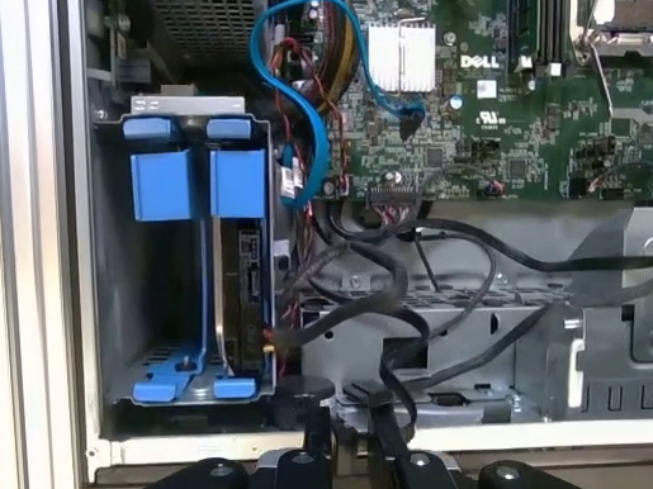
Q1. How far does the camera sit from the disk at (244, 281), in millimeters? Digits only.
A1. 206

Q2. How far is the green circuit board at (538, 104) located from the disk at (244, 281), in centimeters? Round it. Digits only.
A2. 26

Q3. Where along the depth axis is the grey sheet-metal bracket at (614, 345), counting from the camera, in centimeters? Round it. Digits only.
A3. 28

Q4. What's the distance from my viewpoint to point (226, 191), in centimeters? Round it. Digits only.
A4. 20

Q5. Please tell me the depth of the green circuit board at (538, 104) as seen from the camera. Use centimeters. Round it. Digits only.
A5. 35

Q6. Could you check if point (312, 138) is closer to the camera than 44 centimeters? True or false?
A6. True.

